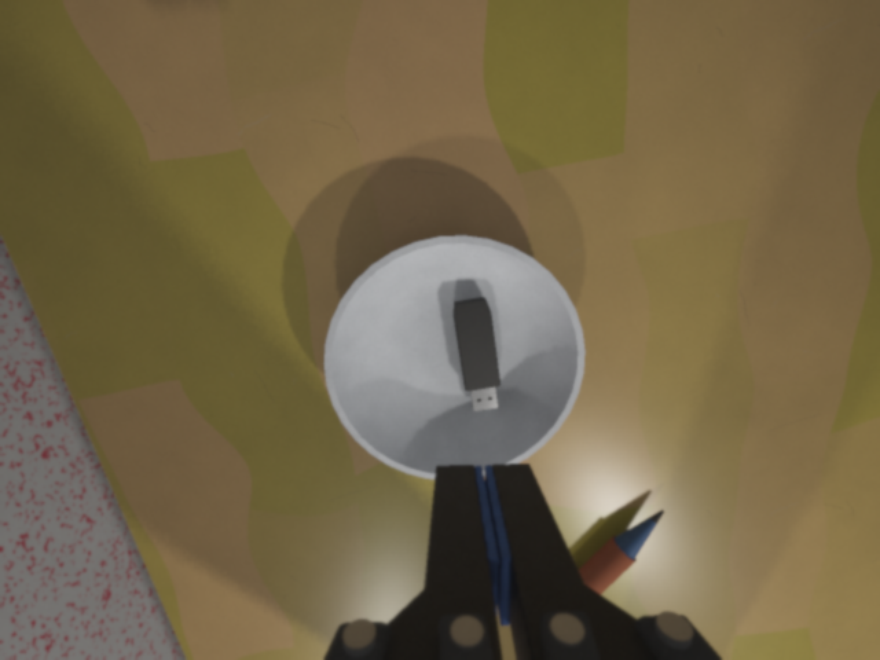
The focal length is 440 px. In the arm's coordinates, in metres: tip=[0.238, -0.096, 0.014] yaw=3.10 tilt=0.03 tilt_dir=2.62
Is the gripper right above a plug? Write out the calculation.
Plug: pixel (477, 351)
Going straight down, the gripper lands at: (453, 349)
Error right in the picture ≈ 0.010 m
Error up in the picture ≈ 0.003 m
Picture right, in the arm's axes = (cos(yaw), sin(yaw)) = (cos(3.10), sin(3.10)) = (-0.999, 0.042)
Picture up, in the arm's axes = (-sin(yaw), cos(yaw)) = (-0.042, -0.999)
Move = error right * picture right + error up * picture up = 0.010 * (-0.999, 0.042) + 0.003 * (-0.042, -0.999) = (-0.010, -0.003) m
New position = tip + move = (0.238, -0.096) + (-0.010, -0.003) = (0.228, -0.099) m
Length of the move = sqrt((-0.010)^2 + (-0.003)^2) = 0.010 m
Lined up (within 0.02 m)? 0.010 < 0.02, so yes
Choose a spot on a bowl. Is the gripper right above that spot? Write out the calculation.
Bowl: pixel (418, 359)
Going straight down, the gripper lands at: (453, 349)
Error right in the picture ≈ -0.017 m
Error up in the picture ≈ -0.004 m
Picture right, in the arm's axes = (cos(yaw), sin(yaw)) = (cos(3.10), sin(3.10)) = (-0.999, 0.042)
Picture up, in the arm's axes = (-sin(yaw), cos(yaw)) = (-0.042, -0.999)
Move = error right * picture right + error up * picture up = -0.017 * (-0.999, 0.042) + (-0.004) * (-0.042, -0.999) = (0.017, 0.003) m
New position = tip + move = (0.238, -0.096) + (0.017, 0.003) = (0.255, -0.093) m
Length of the move = sqrt(0.017^2 + 0.003^2) = 0.017 m
Lined up (within 0.02 m)? 0.017 < 0.02, so yes
